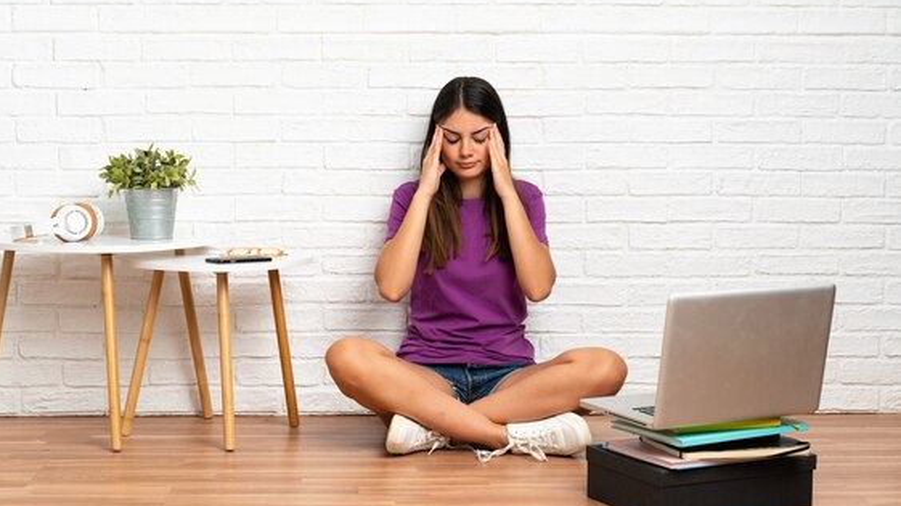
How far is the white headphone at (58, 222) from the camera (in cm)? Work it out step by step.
Edges: (10, 226), (104, 226)
Real span across the line of sight ≈ 22.8 cm
Apparent span = 104 − 10 = 94 px
Focal length ≈ 1280 px
Depth = focal length × real span ÷ apparent span = 1280 × 22.8 ÷ 94 = 310.5 cm
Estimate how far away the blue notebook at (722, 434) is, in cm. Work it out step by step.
Edges: (615, 429), (808, 427)
Real span across the line of sight ≈ 36.5 cm
Apparent span = √((808 − 615)² + (429 − 427)²) = 193 px
Depth = focal length × real span ÷ apparent span = 1280 × 36.5 ÷ 193 = 242.1 cm
